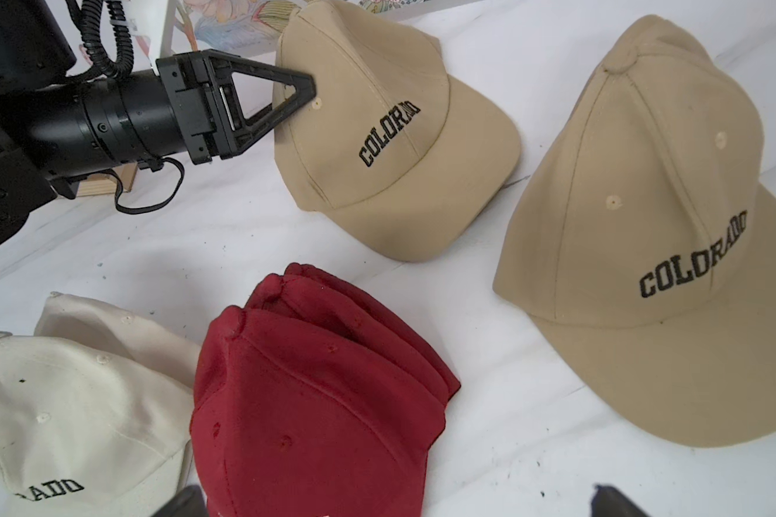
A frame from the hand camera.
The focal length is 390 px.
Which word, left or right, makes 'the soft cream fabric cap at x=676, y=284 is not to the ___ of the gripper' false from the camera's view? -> Right.
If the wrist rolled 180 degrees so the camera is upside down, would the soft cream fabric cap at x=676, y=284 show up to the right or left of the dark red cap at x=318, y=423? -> Left.
